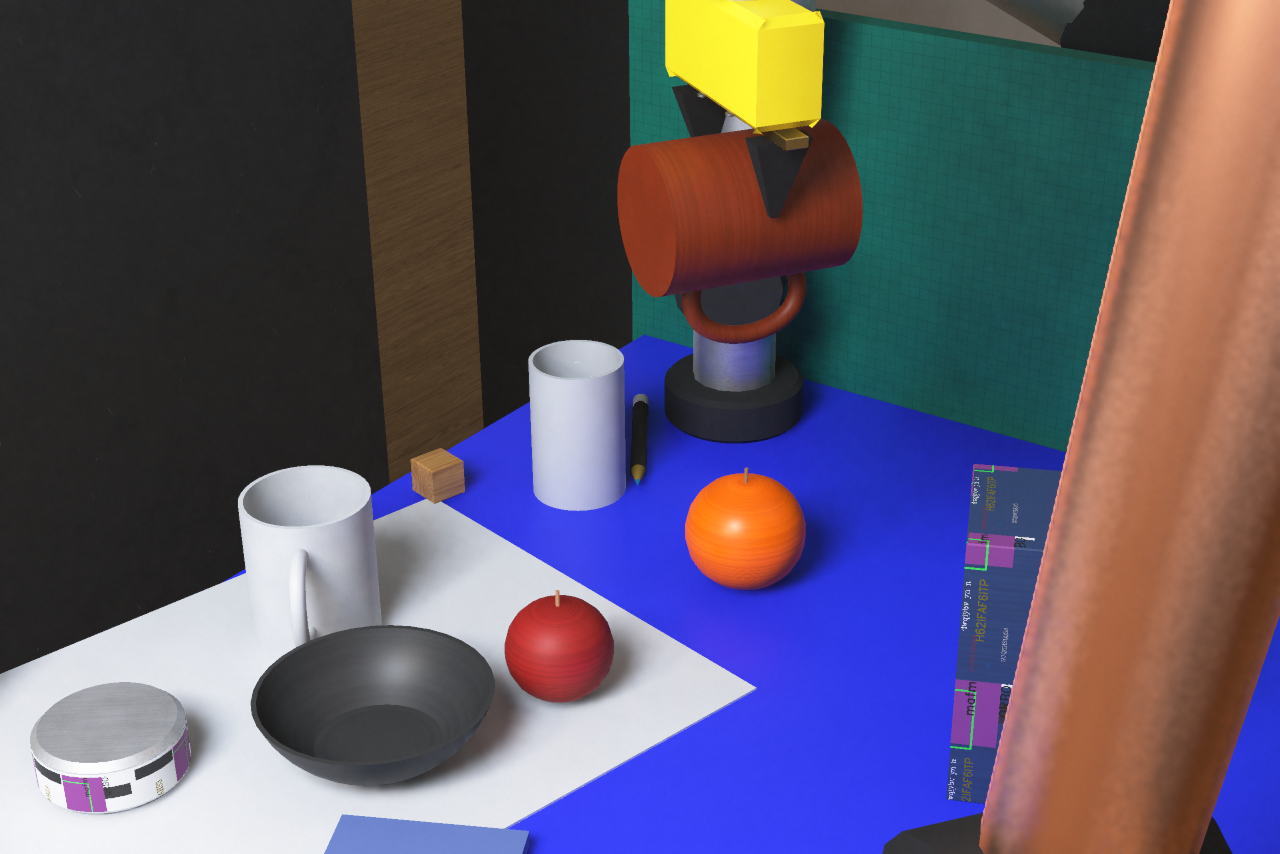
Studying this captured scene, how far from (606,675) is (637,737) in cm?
4.5

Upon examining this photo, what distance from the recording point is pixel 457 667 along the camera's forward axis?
111.2cm

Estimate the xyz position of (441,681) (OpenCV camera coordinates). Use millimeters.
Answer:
(-118, 151, 1116)

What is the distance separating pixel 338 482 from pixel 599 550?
19.6 centimetres

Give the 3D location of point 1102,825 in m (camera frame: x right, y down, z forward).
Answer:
(0.161, 0.139, 0.654)

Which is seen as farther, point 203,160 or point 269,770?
point 203,160

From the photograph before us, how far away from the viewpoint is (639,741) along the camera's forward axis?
1092mm

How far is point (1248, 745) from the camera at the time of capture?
1.085 m

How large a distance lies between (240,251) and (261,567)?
58.1 cm

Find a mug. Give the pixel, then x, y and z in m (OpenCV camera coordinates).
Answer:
(308, 561), at (-0.200, 0.081, 1.132)

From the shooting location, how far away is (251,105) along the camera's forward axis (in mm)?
1624

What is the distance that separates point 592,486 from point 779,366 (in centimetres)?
21.7

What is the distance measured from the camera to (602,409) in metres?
1.309

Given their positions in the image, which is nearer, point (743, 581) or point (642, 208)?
point (642, 208)

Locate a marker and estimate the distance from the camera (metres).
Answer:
[639,437], 1.413 metres

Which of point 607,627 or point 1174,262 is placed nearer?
point 1174,262

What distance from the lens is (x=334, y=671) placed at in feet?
3.675

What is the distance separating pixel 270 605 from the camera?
45.37 inches

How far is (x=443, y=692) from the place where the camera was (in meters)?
1.112
